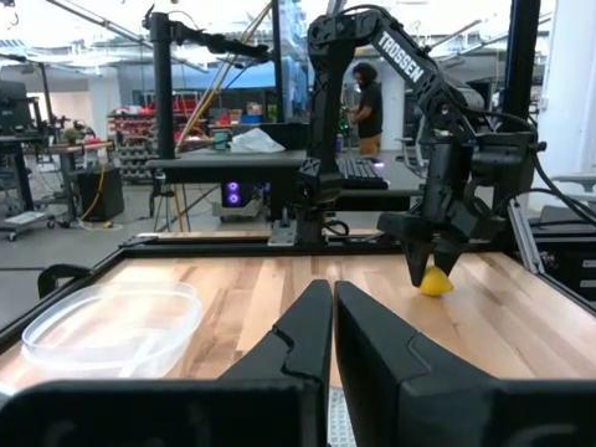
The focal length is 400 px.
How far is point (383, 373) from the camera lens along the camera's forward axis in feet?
0.208

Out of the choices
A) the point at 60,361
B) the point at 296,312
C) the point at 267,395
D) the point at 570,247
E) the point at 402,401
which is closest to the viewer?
the point at 267,395

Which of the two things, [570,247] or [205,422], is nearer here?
[205,422]

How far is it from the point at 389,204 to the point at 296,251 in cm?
37.7

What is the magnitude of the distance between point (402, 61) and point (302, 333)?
55.8cm

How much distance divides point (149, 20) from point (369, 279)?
2.514 feet

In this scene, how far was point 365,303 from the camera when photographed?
88 mm

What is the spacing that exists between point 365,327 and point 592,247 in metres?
0.912

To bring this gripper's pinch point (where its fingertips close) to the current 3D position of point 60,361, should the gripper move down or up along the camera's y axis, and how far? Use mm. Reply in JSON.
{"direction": "down", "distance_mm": 134}

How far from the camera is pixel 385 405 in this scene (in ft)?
0.207

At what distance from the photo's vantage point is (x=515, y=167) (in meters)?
0.492

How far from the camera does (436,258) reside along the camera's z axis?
0.608m

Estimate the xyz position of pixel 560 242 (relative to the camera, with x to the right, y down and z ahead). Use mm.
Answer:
(517, 38, 788)

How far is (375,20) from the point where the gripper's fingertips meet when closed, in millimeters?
577

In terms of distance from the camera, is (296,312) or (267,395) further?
(296,312)

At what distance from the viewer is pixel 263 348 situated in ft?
0.222

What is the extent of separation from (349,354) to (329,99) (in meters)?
0.633

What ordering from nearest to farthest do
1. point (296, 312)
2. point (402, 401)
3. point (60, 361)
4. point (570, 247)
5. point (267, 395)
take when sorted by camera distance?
point (267, 395) < point (402, 401) < point (296, 312) < point (60, 361) < point (570, 247)

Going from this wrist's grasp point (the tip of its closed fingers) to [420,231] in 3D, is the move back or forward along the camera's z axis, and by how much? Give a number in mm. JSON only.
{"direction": "forward", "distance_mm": 472}

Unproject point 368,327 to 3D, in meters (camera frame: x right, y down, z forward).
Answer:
(0.013, 0.020, 0.076)

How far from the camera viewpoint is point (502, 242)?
826mm

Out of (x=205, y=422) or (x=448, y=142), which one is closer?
(x=205, y=422)

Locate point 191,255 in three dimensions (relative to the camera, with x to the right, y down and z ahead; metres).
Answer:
(-0.224, 0.067, 0.847)

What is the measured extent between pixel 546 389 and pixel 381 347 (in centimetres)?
3.4

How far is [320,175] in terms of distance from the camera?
71.4cm

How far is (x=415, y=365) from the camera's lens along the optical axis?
0.062m

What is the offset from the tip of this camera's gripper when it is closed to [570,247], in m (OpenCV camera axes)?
(0.528, 0.028, 0.681)
